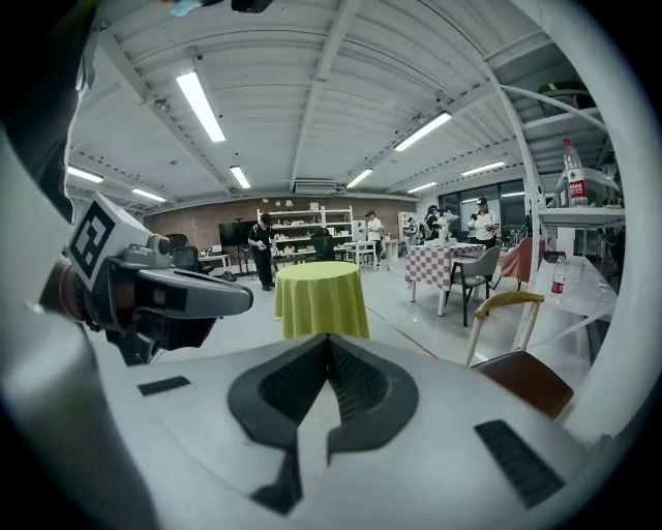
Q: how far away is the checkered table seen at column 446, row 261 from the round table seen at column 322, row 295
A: 134 centimetres
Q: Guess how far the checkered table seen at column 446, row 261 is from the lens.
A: 137 centimetres
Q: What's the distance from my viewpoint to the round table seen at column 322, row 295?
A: 88 centimetres
